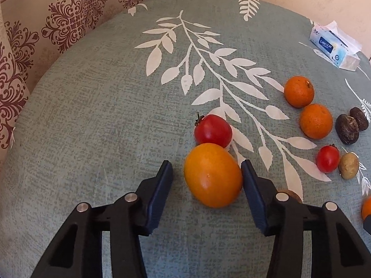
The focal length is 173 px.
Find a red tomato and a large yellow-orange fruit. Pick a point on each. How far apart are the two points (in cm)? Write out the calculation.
Red tomato: at (213, 130), depth ~ 12.7 cm
Large yellow-orange fruit: at (211, 175), depth ~ 9.6 cm
Gap in the image plane ~ 2.5 cm
Depth gap = 12.7 - 9.6 = 3.1 cm
Straight-line distance = sqrt(gap in the image plane**2 + depth gap**2) = sqrt(2.5**2 + 3.1**2) = 4.0 cm
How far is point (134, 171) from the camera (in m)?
0.12
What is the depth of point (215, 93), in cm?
18.1
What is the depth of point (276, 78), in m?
0.22
